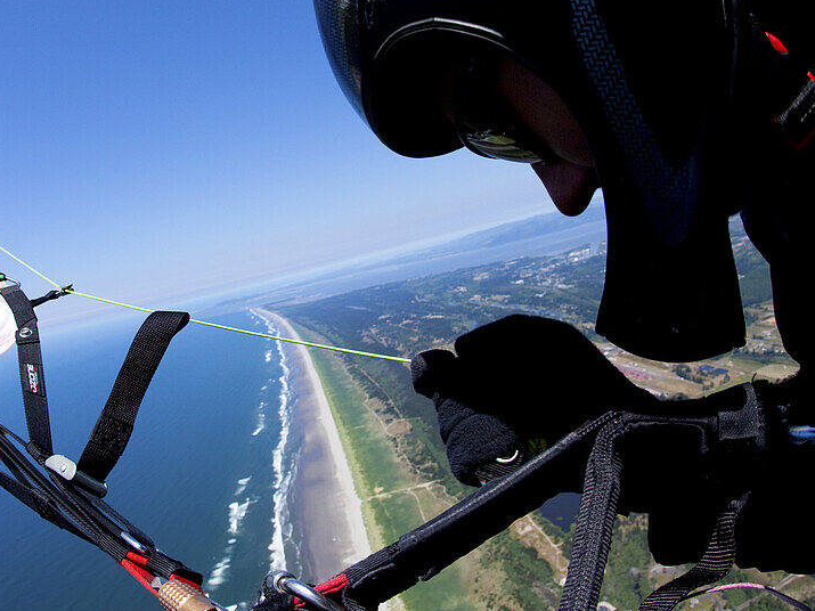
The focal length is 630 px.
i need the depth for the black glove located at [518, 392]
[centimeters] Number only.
41.5

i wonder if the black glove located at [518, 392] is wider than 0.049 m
Yes.

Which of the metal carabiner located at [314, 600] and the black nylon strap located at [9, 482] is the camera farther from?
black nylon strap

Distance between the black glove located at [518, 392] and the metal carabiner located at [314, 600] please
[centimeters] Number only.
18.3

